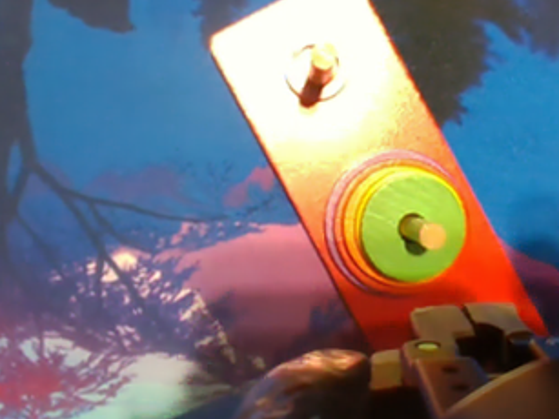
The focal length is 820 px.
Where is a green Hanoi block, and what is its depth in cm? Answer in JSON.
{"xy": [416, 199], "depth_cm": 26.2}
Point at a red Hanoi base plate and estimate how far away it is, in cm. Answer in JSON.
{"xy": [368, 121], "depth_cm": 30.0}
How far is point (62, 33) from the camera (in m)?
0.30
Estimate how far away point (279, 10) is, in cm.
29.6
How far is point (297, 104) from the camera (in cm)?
29.6
